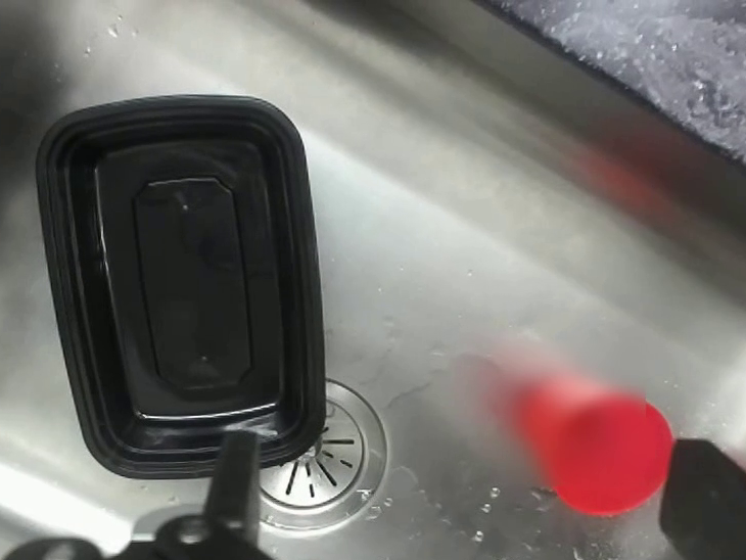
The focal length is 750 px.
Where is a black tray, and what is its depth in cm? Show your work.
Location: (171, 172)
Endpoints: (55, 303), (317, 267)
Size in the image = √((317 - 55)² + (303 - 267)²) = 264 px
Actual size ≈ 15.3 cm
Distance from the camera = focal length × actual size / size in the image = 750 × 15.3 / 264 = 43.5 cm
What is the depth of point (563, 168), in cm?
46.8
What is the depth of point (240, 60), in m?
0.440
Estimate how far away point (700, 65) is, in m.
0.330
